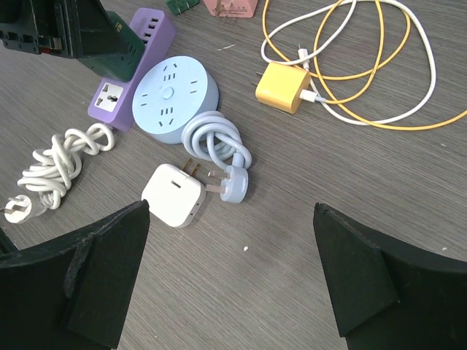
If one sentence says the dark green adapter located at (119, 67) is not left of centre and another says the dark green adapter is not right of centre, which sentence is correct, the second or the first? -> the second
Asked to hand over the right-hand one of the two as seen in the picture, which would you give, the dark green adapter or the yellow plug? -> the yellow plug
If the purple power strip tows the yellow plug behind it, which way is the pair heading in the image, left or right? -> left
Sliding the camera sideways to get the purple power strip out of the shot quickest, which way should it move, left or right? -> right
